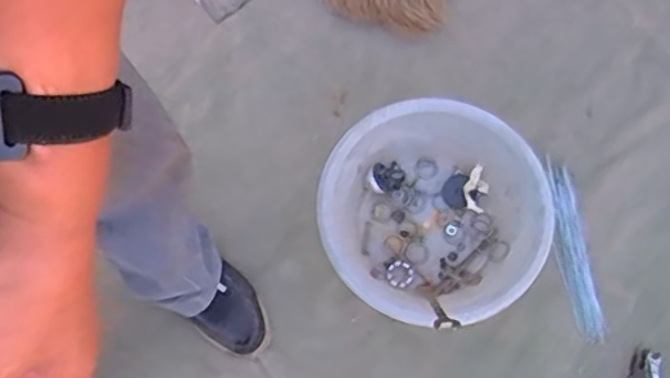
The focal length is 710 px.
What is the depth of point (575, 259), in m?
1.075
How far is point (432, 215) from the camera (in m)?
1.020
